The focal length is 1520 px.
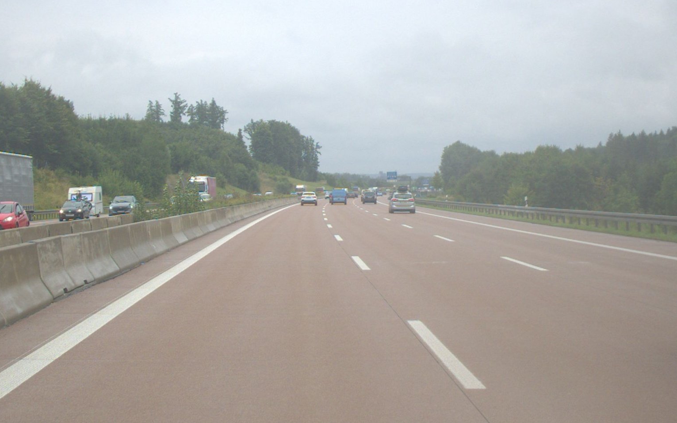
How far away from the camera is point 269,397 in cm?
1097

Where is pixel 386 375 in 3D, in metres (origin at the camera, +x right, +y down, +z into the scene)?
(0.39, 1.33, 12.42)

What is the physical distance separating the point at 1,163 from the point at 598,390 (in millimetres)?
64404

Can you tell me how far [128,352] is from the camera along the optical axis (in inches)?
547

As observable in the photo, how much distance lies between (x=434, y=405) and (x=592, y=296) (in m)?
11.4

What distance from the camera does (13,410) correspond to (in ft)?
33.9

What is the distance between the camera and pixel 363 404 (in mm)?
10815

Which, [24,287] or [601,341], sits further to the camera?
[24,287]

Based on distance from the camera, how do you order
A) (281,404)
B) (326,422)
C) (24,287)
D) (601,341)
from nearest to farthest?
(326,422), (281,404), (601,341), (24,287)

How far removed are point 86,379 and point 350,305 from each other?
808 cm

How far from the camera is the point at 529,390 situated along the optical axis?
11.6 m

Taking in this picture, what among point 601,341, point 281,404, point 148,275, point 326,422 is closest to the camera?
point 326,422

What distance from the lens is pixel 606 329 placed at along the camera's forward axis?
1669cm

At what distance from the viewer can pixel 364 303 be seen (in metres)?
20.1

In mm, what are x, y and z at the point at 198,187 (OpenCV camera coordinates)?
(-5332, -923, 57701)

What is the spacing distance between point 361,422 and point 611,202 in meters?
54.6

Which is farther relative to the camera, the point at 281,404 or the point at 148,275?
the point at 148,275

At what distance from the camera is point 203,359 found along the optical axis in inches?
534

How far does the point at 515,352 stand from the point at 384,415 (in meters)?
4.38

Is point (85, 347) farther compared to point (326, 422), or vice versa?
point (85, 347)

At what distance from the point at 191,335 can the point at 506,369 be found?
401cm

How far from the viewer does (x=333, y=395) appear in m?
11.2

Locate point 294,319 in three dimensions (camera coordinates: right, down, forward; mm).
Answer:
(-509, 1251, 17655)
